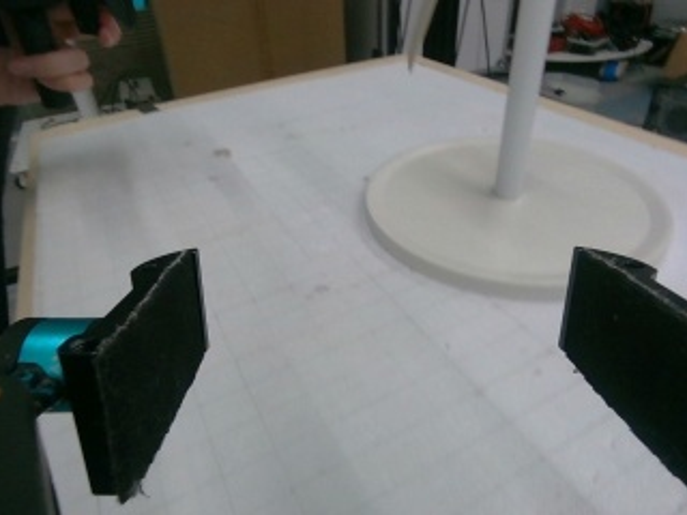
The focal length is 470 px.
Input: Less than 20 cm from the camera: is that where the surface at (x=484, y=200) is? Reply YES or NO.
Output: NO
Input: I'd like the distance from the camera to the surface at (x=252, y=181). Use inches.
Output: 16.1 in
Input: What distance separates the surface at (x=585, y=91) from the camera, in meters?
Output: 2.533 m
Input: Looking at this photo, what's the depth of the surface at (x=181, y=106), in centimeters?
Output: 59.3 cm
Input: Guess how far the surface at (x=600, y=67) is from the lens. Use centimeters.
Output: 271.3 cm
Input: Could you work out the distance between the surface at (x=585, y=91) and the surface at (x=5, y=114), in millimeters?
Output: 2770 mm
